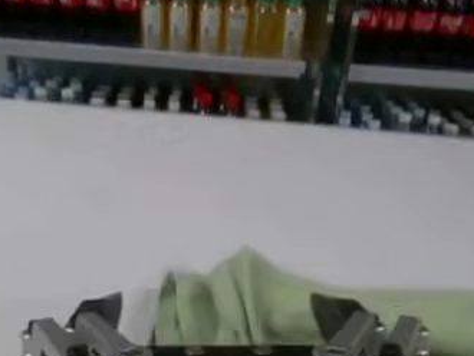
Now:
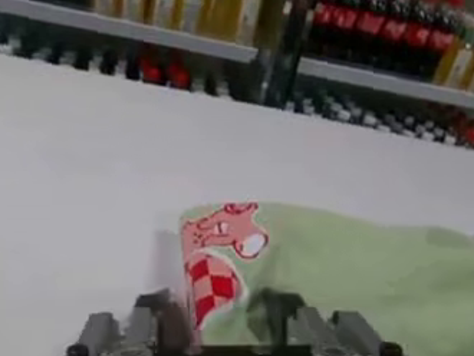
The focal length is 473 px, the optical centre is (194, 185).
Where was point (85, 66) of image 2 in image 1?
[140, 100]
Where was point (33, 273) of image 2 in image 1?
[61, 298]
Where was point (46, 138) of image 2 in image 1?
[82, 176]
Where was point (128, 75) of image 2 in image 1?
[182, 103]
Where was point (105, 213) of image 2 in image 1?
[129, 240]
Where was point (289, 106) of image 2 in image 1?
[345, 116]
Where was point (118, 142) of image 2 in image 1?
[147, 174]
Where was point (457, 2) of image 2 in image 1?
out of view
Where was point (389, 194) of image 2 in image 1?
[422, 200]
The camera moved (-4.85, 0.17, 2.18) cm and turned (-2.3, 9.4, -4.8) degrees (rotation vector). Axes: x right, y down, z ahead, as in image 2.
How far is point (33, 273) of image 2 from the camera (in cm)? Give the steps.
Match in image 1: (61, 298)
Lens distortion: small
Corrected for the turn = (61, 298) rotated by (2.3, -9.4, 4.8) degrees = (-35, 269)
Disparity in x = -35 − 33 = -68 px
Pixels from centre = -35 − 194 = -229 px
Depth = (focal length × move right − pixels from centre × move ahead) / disparity = (473 × (-4.85) − (-229) × 2.18) / (-68) = (-2294.05 − (-499.22)) / (-68) = -1794.83 / (-68) = 26.4 cm
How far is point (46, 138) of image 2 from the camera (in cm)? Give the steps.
Match in image 1: (82, 176)
Lens distortion: small
Corrected for the turn = (82, 176) rotated by (2.3, -9.4, 4.8) degrees = (-2, 143)
Disparity in x = -2 − 46 = -48 px
Pixels from centre = -2 − 194 = -196 px
Depth = (focal length × move right − pixels from centre × move ahead) / disparity = (473 × (-4.85) − (-196) × 2.18) / (-48) = (-2294.05 − (-427.28)) / (-48) = -1866.77 / (-48) = 38.9 cm
